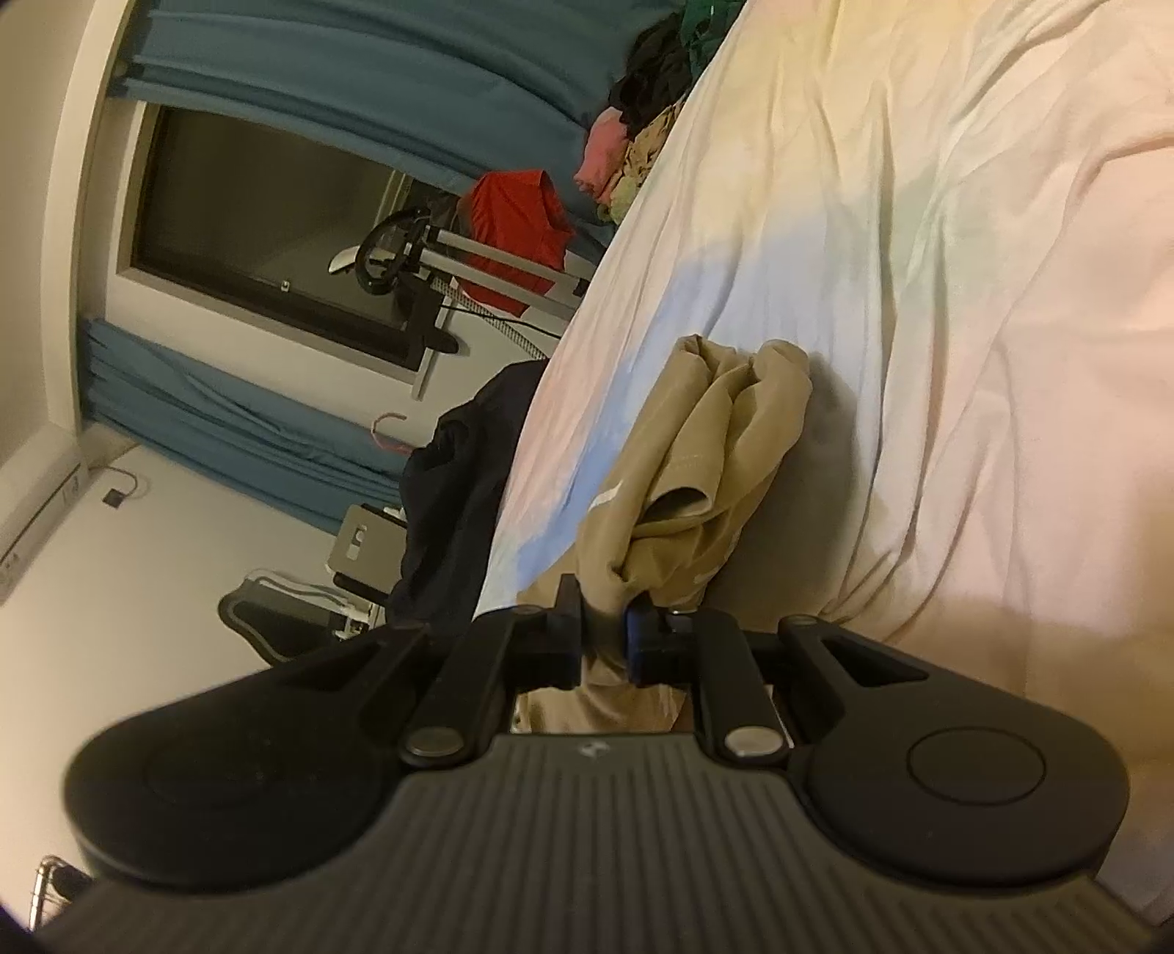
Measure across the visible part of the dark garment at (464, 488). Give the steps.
Real span ≈ 13.3 cm
Edge pixels: (404, 470), (500, 499)
Span in the image = √((500 - 404)² + (499 - 470)²) = 100 px
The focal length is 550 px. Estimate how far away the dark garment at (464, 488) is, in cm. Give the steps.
Distance = focal length · real span / span in the image = 550 · 13.3 / 100 = 73.2 cm
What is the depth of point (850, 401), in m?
0.225
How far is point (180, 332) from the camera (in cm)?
173.9
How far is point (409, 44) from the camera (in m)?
1.173
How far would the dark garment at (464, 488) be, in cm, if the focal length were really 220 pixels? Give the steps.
Distance = focal length · real span / span in the image = 220 · 13.3 / 100 = 29.3 cm
